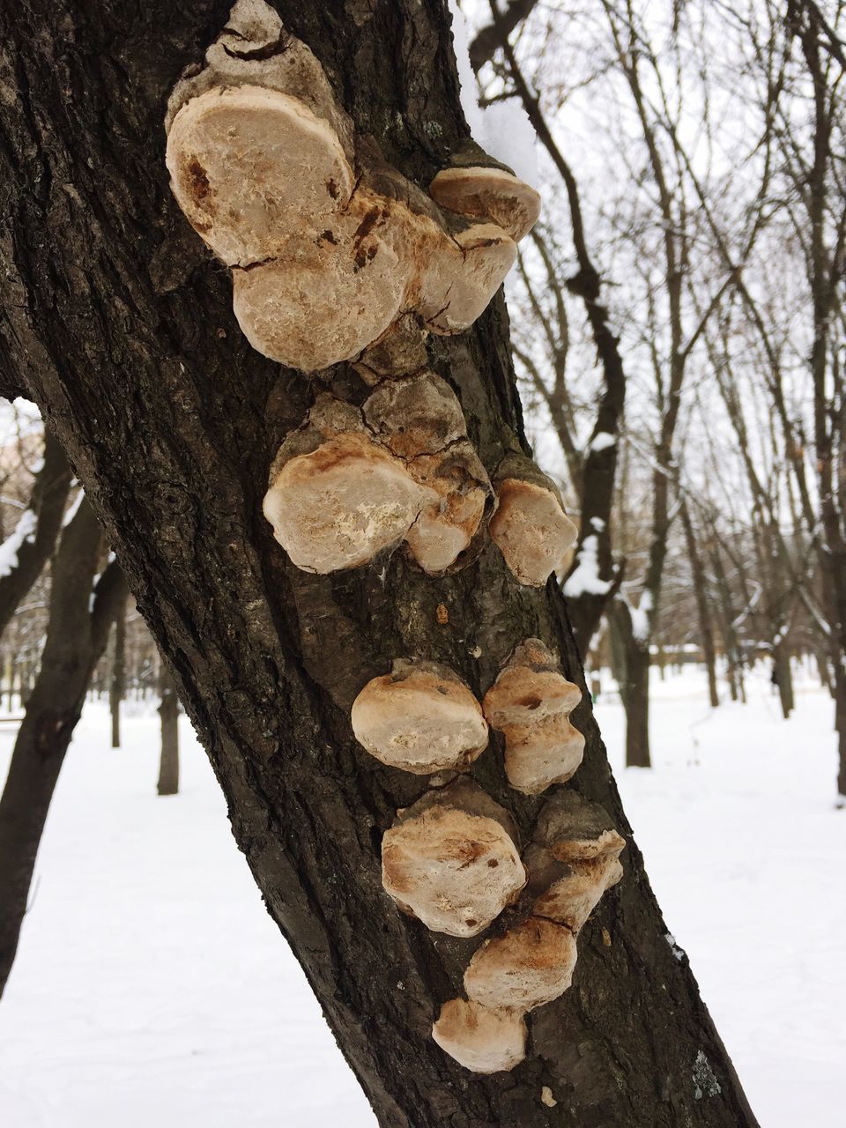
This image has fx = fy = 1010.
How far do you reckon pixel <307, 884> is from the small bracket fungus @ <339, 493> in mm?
248
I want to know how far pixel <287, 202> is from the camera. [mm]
435
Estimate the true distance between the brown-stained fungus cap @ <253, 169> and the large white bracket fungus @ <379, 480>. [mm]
147
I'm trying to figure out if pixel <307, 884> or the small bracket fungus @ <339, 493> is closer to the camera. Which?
small bracket fungus @ <339, 493>
